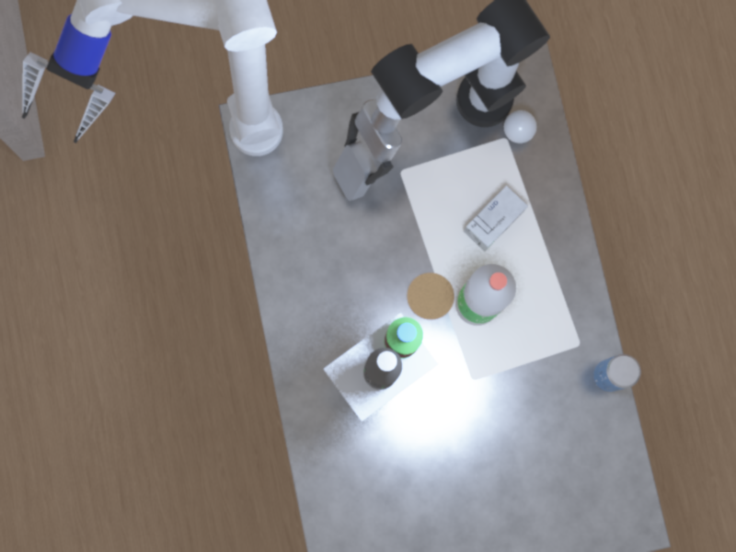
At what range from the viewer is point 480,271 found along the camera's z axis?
2154mm

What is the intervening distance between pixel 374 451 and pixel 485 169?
2.040 feet

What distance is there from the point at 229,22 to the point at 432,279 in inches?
31.85

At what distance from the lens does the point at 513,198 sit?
2.38m

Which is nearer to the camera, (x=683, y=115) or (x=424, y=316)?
(x=424, y=316)

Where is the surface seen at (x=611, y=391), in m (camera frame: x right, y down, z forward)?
(0.488, 0.232, 2.359)

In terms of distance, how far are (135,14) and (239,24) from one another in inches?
7.76

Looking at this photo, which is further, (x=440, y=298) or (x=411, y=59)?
(x=440, y=298)

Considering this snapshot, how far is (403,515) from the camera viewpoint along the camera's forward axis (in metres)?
2.33

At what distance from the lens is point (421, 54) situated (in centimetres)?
205.3

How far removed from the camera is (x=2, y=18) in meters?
3.15

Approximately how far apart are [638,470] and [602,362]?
0.754 feet

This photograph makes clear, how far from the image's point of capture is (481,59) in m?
2.04

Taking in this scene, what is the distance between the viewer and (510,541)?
7.624 feet

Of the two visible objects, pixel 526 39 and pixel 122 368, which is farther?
pixel 122 368

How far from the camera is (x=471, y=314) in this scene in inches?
89.41

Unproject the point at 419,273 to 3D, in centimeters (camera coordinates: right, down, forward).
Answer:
(10.6, -0.5, 240.3)
